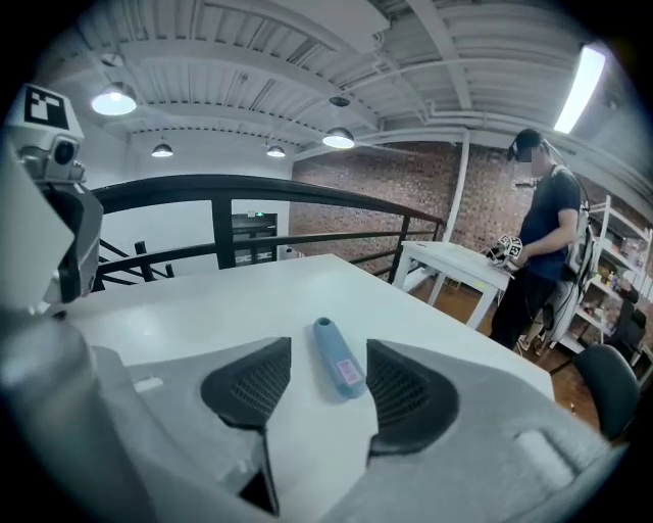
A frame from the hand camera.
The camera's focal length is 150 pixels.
How much distance separates the camera from the knife at 336,360?
Answer:
Approximately 0.13 meters.
Give an estimate of the distance between pixel 346,164 and the knife at 336,360.
Answer:
Approximately 4.32 meters.
camera to pixel 241,163 distance pls
Answer:
Approximately 4.20 meters.
What's the camera's distance to pixel 294,206?
Answer:
Approximately 5.73 meters.
For this image, determine the depth of pixel 317,374.
Answer:
Approximately 0.14 meters.
